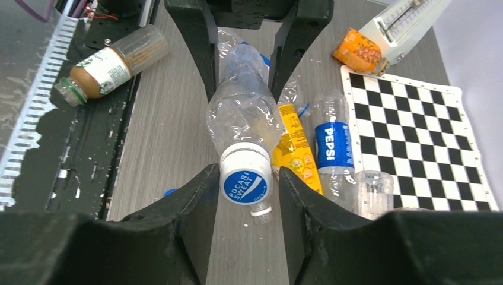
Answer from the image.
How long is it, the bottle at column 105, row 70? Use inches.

6.6 in

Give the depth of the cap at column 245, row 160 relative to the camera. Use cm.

14.2 cm

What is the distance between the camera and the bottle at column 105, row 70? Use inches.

14.0 in

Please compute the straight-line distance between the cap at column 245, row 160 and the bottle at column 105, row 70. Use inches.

12.4 in

